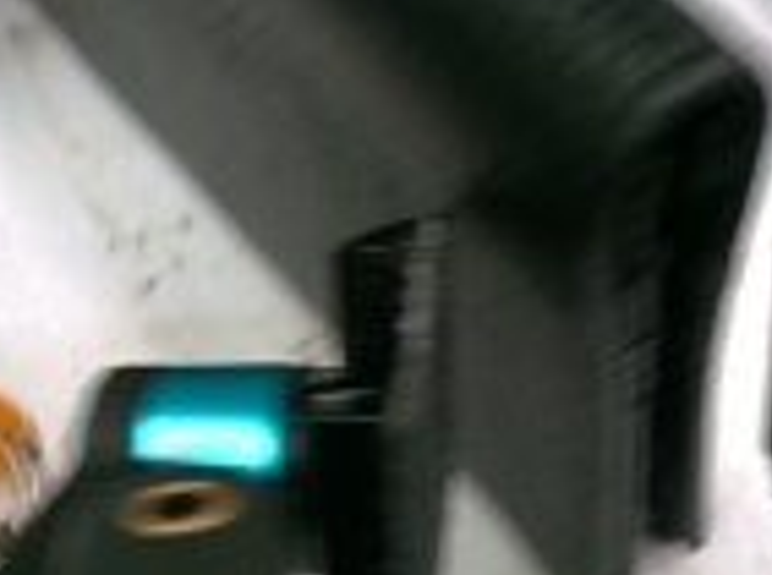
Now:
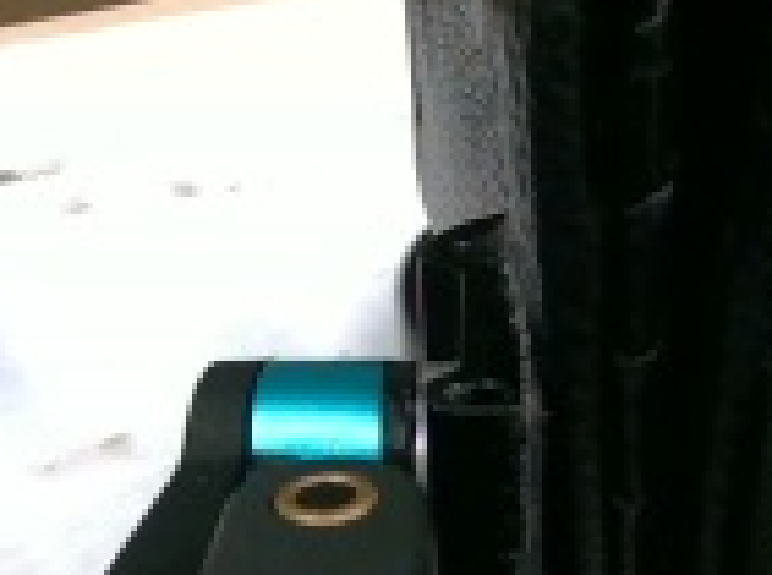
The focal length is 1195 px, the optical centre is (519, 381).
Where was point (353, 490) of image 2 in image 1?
on the gripper
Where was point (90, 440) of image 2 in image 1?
out of view
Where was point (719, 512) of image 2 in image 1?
moved
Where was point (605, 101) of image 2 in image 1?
moved
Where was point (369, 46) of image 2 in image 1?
out of view
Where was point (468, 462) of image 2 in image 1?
on the gripper
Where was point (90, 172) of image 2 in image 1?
out of view
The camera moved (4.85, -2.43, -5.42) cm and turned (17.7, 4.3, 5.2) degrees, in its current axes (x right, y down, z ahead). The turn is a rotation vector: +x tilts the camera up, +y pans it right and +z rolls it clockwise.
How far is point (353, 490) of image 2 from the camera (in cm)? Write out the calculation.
Same point in image 1: it moves with the camera, so can't triangulate
Estimated depth ≈ 7.5 cm
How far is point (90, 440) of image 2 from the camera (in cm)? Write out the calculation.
Same point in image 1: out of view, so can't triangulate
Estimated depth ≈ 31.4 cm
